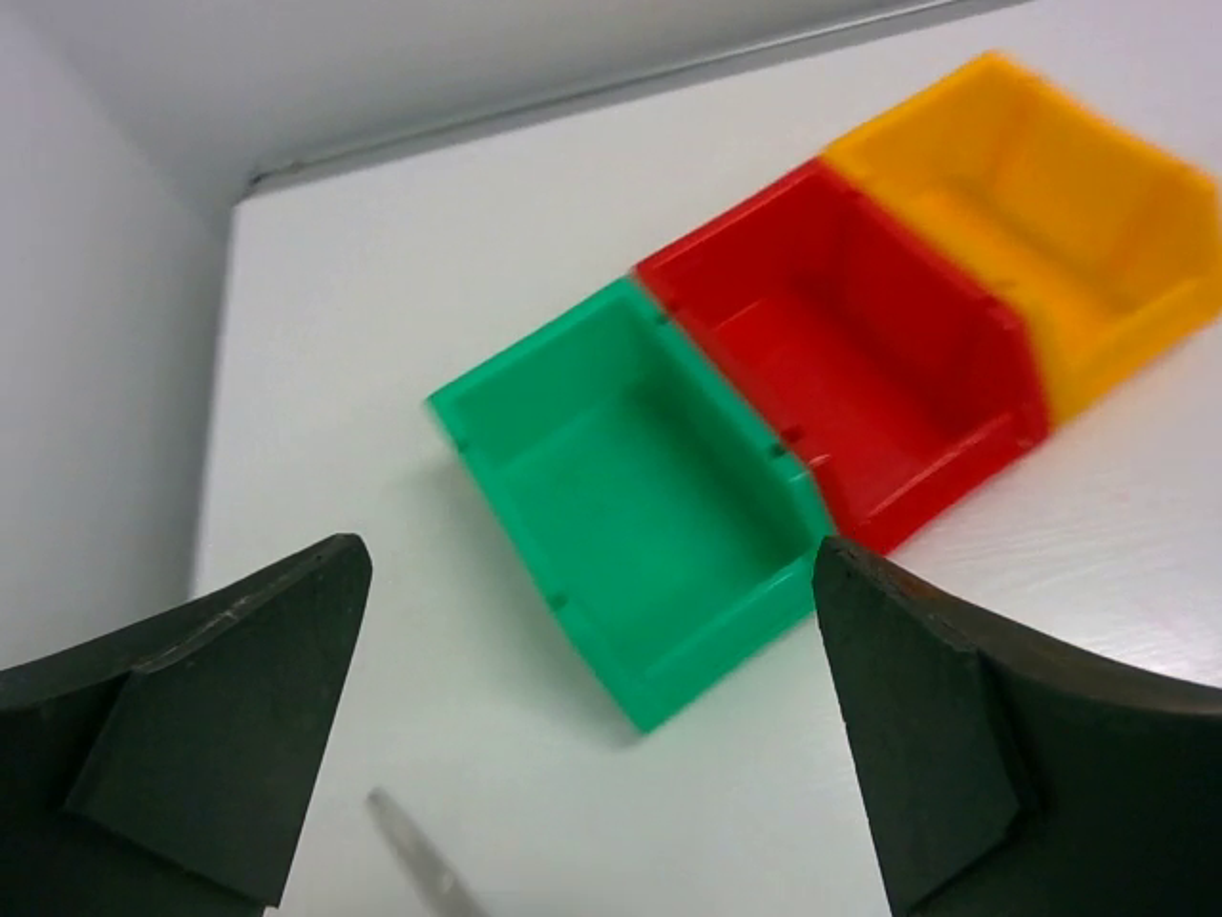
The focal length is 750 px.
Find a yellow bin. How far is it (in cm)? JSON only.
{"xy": [1089, 228], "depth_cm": 40.5}
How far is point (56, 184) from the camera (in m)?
0.495
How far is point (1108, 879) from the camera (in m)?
0.066
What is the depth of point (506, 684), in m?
0.367
